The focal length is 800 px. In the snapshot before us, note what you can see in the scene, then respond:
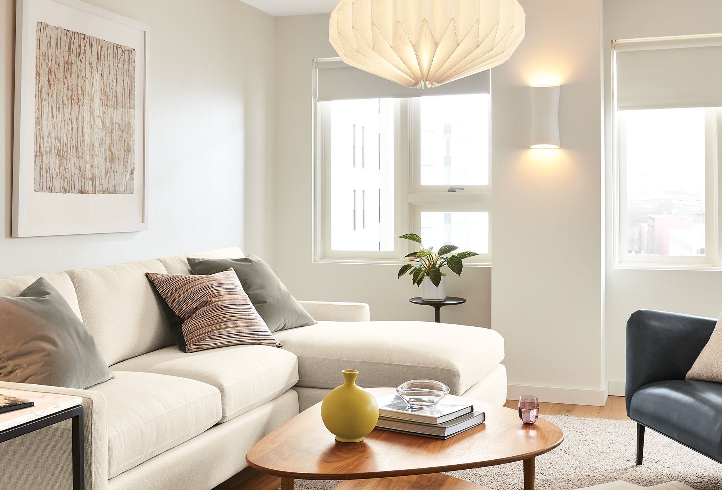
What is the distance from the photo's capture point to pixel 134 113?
410 centimetres

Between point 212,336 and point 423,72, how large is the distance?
1.59 meters

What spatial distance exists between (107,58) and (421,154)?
88.2 inches

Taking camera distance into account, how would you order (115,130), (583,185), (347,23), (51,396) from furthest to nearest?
(583,185), (115,130), (347,23), (51,396)

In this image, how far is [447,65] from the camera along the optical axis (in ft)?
9.42

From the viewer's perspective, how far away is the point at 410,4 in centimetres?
276

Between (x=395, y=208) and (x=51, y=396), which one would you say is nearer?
(x=51, y=396)

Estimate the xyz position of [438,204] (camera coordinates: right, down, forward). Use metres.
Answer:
(0.52, -0.27, 5.37)

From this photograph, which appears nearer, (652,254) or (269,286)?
(269,286)

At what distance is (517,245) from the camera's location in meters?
4.84

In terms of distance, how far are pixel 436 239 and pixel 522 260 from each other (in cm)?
74

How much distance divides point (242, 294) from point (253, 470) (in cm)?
84

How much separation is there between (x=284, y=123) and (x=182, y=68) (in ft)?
3.77

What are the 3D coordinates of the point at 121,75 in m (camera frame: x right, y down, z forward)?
(-1.18, -0.83, 4.00)

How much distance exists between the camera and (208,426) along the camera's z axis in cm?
300

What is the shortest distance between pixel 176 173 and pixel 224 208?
53 centimetres

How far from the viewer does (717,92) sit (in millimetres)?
4745

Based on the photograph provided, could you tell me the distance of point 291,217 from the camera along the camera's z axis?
220 inches

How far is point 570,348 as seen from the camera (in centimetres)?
476

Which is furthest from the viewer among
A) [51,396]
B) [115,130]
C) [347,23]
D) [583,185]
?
[583,185]

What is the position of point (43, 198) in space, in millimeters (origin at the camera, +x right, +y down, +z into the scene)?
(-1377, -199, 3522)

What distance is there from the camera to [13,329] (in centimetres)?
267

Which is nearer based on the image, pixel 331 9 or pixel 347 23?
pixel 347 23
